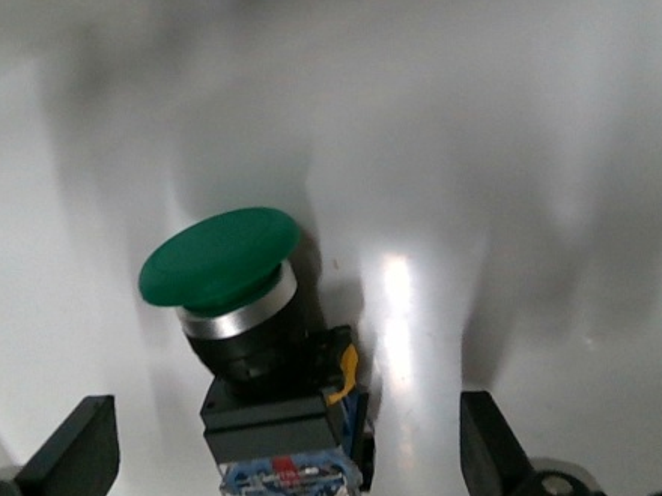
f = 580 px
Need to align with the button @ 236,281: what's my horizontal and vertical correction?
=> Shift 0.9 centimetres to the left and 4.5 centimetres up.
